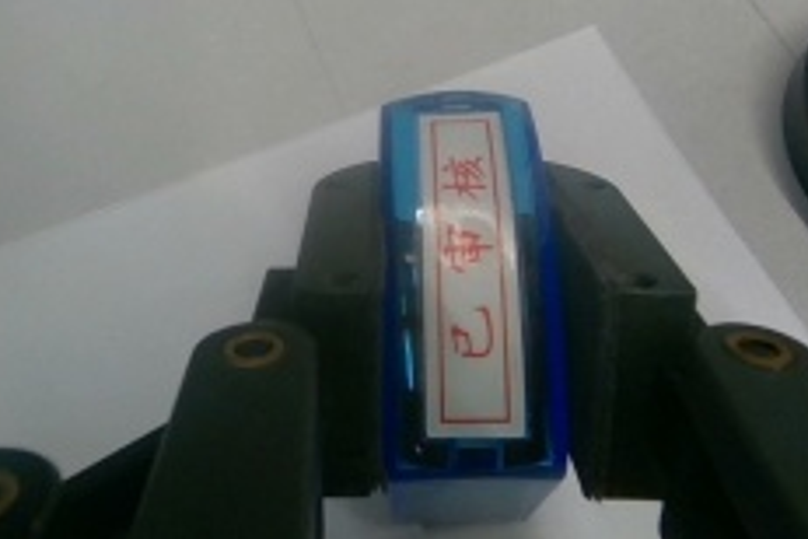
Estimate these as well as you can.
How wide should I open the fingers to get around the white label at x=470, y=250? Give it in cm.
about 1.0 cm
